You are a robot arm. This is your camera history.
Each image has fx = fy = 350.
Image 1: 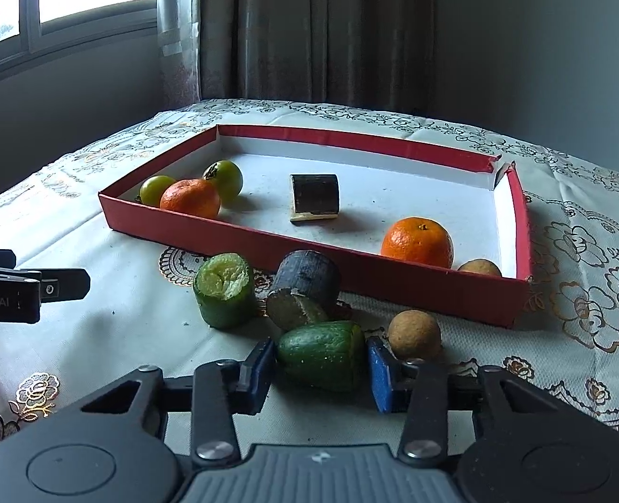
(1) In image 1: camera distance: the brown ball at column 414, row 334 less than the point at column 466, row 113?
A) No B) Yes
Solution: B)
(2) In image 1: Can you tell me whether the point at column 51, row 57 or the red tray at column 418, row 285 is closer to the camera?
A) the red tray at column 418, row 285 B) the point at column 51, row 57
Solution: A)
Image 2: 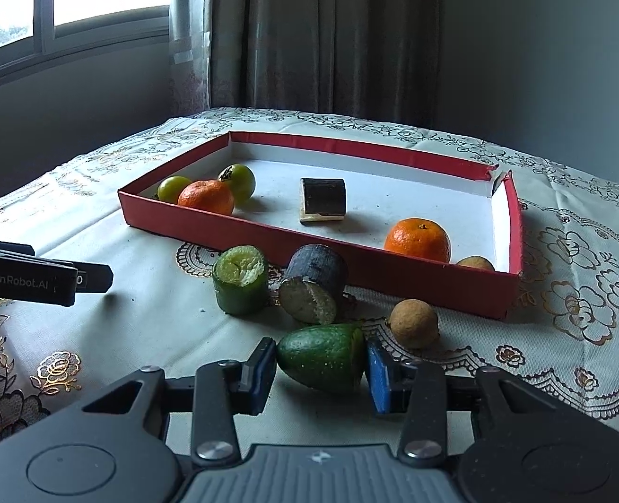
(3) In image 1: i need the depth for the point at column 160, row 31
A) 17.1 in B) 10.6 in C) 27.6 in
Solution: C)
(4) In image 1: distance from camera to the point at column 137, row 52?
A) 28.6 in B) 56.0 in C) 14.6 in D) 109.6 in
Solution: A)
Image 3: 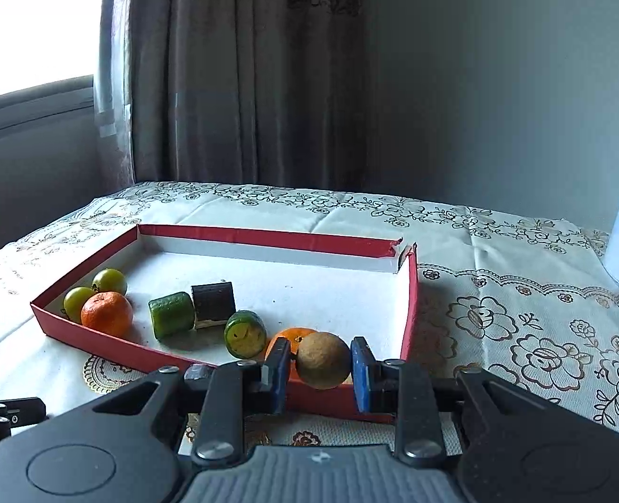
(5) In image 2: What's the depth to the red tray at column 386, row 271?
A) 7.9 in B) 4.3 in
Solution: A)
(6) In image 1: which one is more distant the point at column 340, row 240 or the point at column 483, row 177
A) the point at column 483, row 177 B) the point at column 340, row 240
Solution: A)
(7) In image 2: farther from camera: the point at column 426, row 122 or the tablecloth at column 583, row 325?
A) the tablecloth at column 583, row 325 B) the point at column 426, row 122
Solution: B)
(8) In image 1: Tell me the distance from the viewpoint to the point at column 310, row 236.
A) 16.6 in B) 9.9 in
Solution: B)
